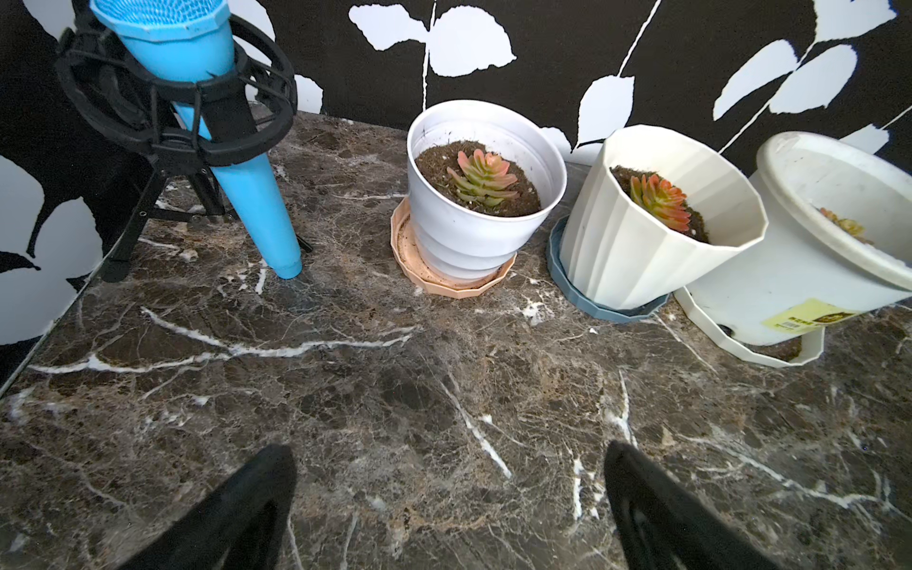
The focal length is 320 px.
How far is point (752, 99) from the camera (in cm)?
41.5
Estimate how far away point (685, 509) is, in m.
0.07
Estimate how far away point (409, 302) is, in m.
0.31
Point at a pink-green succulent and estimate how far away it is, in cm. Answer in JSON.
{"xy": [486, 181], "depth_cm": 26.7}
